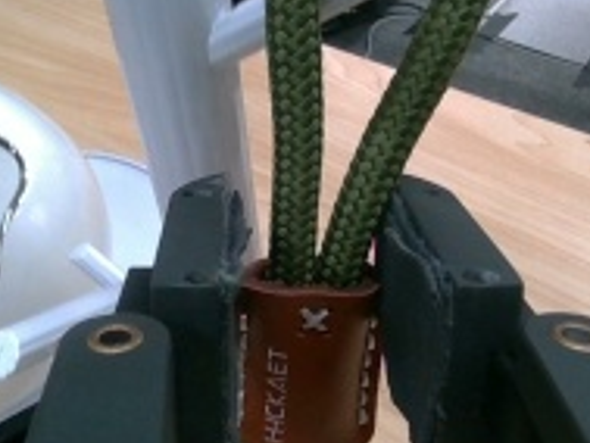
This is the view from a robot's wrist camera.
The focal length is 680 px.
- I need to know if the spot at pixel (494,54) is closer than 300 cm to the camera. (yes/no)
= yes
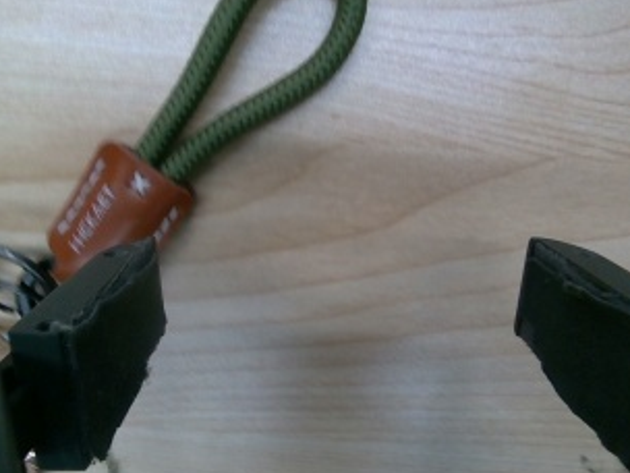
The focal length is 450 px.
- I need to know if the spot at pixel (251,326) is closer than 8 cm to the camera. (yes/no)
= no
